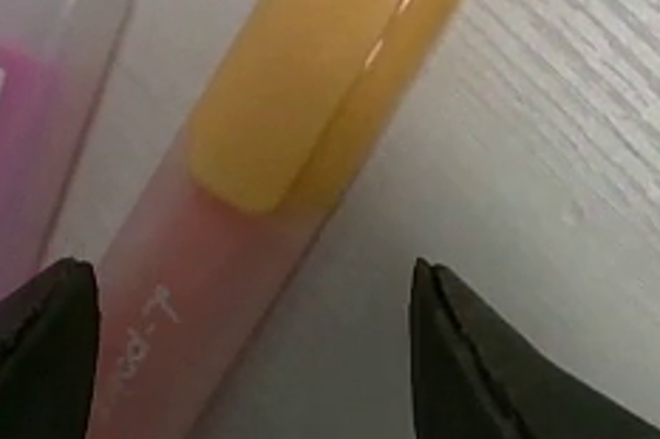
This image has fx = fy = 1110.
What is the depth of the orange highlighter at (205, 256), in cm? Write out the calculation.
Actual span ≈ 2.4 cm
Opposite edges: (131, 211), (276, 299)
Span in pixels = √((276 - 131)² + (299 - 211)²) = 170 px
Distance = focal length · actual span / span in pixels = 1110 · 2.4 / 170 = 15.7 cm
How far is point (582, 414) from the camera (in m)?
0.094
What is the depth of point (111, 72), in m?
0.166
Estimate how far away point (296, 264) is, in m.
0.159
